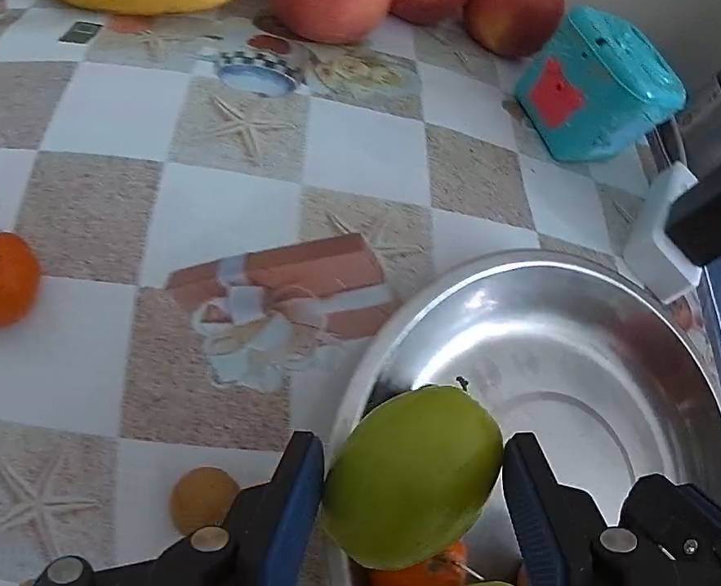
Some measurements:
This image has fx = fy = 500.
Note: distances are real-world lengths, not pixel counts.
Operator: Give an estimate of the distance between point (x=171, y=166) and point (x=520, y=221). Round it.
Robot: 18 cm.
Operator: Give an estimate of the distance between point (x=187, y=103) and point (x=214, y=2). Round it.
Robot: 7 cm.
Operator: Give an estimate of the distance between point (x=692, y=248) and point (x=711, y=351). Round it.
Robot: 8 cm.
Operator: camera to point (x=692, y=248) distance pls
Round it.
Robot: 26 cm.
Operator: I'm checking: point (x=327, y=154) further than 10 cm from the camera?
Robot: Yes.
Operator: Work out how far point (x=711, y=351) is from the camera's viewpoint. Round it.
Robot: 28 cm.
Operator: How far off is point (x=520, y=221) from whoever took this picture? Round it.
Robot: 27 cm.
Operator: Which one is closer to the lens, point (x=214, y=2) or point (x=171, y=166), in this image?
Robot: Point (x=171, y=166).
